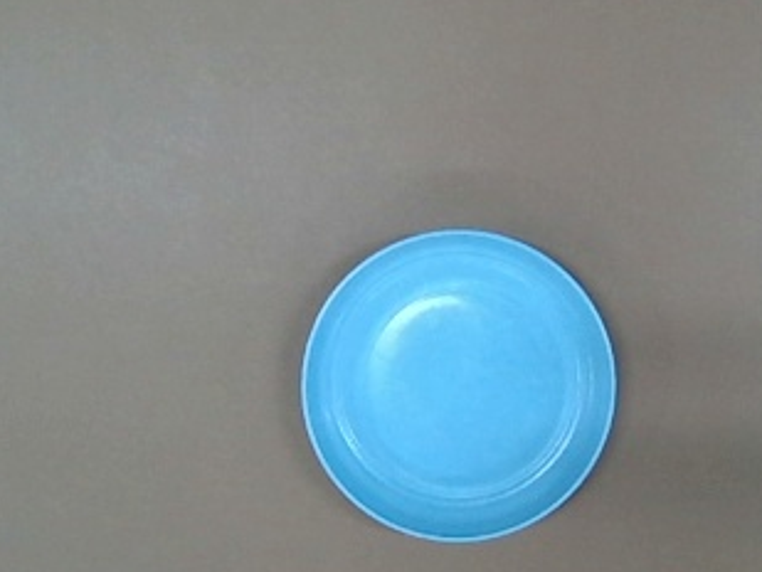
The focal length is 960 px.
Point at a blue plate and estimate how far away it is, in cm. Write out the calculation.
Position in the image: (459, 366)
Endpoints: (304, 385), (615, 385)
Span in pixels = 615 - 304 = 311 px
Real span ≈ 19.9 cm
Depth = focal length * real span / span in pixels = 960 * 19.9 / 311 = 61.4 cm
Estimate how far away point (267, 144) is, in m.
0.62
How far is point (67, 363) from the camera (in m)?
0.62
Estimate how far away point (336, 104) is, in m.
0.62
